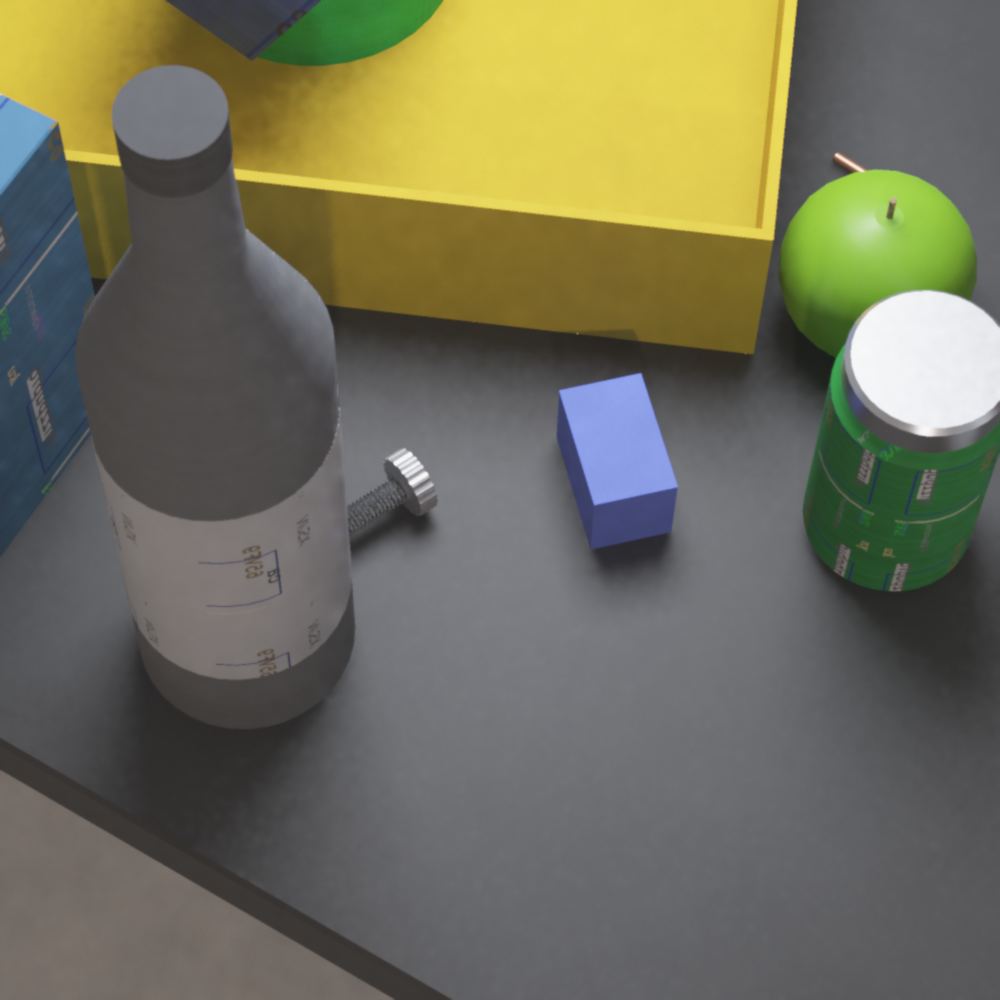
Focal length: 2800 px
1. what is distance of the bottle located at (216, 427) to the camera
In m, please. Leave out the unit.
0.796
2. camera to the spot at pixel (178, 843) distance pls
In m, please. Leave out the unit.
0.946
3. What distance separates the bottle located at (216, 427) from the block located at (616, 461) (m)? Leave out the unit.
0.221
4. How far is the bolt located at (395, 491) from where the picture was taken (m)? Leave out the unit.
0.995
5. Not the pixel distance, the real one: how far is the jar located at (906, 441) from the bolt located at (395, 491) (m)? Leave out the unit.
0.192
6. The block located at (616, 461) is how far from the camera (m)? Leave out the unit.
0.981
